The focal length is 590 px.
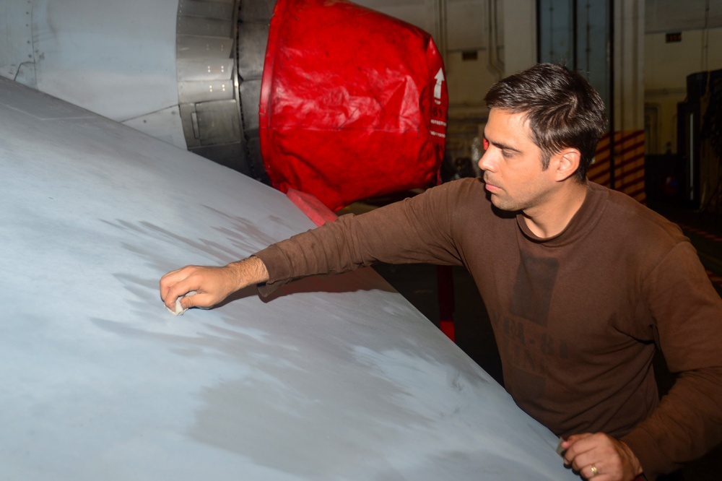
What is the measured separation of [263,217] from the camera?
1.74 meters

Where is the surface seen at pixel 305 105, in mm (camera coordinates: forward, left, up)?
(2059, 191, 469)

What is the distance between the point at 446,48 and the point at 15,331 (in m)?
9.61

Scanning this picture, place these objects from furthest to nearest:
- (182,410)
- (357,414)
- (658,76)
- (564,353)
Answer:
1. (658,76)
2. (564,353)
3. (357,414)
4. (182,410)

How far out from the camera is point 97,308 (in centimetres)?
84

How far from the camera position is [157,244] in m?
1.16

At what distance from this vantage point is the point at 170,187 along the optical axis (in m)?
1.54

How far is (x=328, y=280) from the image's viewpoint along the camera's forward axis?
1577 millimetres

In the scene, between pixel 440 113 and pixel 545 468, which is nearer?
pixel 545 468

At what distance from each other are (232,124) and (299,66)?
1.02ft

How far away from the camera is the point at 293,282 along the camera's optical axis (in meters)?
1.44

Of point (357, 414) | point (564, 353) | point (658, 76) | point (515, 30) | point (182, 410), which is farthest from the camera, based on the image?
point (658, 76)

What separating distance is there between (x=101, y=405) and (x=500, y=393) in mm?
898

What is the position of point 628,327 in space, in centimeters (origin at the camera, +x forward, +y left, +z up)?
(116, -52, -17)

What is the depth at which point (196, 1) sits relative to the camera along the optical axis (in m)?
2.04

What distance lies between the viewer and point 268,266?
1176 millimetres

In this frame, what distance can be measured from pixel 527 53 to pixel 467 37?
188 centimetres

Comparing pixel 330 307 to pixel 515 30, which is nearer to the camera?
pixel 330 307

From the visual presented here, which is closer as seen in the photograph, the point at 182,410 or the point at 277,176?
the point at 182,410

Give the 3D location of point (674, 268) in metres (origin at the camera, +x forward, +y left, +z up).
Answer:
(1.04, -0.55, -0.05)

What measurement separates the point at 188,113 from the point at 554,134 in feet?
4.42

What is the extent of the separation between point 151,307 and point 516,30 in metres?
7.94

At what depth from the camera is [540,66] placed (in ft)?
3.81
